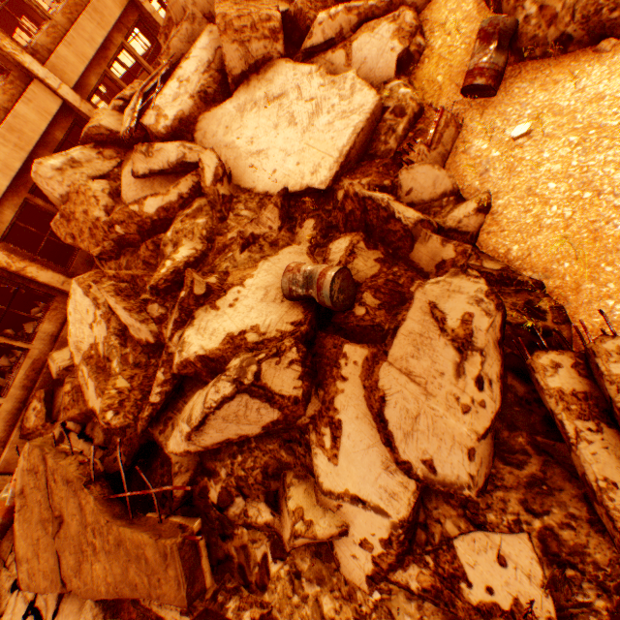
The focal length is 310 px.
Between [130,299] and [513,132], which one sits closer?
[513,132]

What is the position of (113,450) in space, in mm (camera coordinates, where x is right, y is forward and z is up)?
(-3092, 4887, -2222)

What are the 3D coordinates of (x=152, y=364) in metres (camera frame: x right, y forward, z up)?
(-2.77, 5.45, -0.96)

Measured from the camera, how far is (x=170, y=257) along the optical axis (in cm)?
504

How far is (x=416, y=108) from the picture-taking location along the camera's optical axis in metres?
5.30

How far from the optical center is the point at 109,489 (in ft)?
13.7

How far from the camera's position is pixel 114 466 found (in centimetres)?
479

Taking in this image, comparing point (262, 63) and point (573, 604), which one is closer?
point (573, 604)

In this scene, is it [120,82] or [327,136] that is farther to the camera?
[120,82]

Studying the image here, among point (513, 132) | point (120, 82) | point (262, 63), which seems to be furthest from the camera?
point (120, 82)

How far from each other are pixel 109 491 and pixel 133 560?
100cm

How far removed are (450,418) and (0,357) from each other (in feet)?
48.9

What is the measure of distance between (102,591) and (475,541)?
4.37 meters

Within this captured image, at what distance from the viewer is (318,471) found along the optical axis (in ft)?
11.7

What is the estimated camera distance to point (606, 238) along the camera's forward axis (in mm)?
3186

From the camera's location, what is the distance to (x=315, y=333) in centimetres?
409

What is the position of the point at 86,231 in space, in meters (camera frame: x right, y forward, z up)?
(-5.34, 7.41, 1.89)

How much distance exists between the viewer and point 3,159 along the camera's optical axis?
7656 millimetres

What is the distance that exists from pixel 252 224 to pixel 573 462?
4893mm

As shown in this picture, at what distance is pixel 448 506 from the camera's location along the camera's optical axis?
295 centimetres

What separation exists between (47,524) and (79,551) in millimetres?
882

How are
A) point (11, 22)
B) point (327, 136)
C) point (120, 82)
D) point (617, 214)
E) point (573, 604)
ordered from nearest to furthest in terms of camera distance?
1. point (573, 604)
2. point (617, 214)
3. point (327, 136)
4. point (120, 82)
5. point (11, 22)

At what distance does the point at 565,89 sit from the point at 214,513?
7.45 metres
